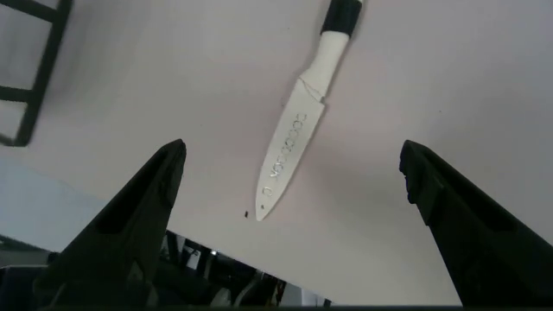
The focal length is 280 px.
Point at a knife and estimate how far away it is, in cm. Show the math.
Position in the image: (304, 108)
Edge pixels: (288, 101), (321, 115)
Size in pixels = √((321 − 288)² + (115 − 101)²) = 36 px
Real size ≈ 2.6 cm
Depth = focal length × real size ÷ size in pixels = 280 × 2.6 ÷ 36 = 20.2 cm
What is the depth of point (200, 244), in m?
0.250
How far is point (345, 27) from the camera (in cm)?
19.6
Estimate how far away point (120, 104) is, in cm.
24.2
